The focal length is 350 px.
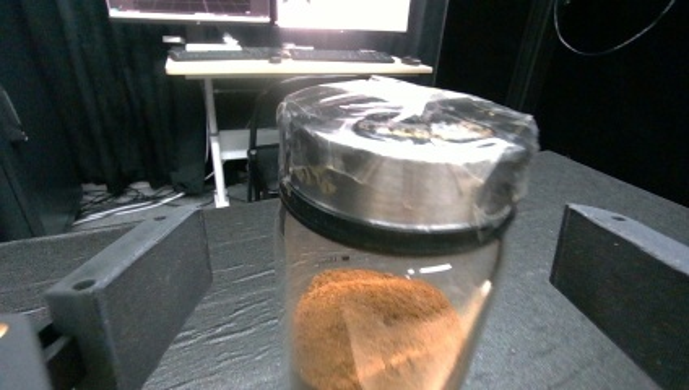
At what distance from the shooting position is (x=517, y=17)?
1095 millimetres

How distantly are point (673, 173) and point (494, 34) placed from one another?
0.609 m

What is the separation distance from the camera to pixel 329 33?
1.804 metres

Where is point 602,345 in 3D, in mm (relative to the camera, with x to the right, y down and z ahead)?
(122, 71, 164)

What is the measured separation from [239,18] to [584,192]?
5.479 ft

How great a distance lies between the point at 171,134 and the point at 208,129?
35.8 cm

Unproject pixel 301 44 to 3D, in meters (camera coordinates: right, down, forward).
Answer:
(-0.210, -0.766, 1.792)

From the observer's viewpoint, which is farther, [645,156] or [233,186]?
[233,186]

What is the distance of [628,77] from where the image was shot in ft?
3.181

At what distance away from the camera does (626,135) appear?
38.83 inches

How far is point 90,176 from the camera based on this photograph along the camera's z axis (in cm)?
179.0

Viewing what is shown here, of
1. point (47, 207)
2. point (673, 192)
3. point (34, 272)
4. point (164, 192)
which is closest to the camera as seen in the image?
point (34, 272)

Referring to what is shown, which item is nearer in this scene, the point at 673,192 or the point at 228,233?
the point at 228,233

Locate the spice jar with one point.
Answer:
(390, 268)

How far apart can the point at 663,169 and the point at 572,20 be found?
0.518 meters

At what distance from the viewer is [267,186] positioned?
114.9 cm

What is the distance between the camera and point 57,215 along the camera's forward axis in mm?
1417

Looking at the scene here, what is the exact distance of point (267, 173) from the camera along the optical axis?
1.195m
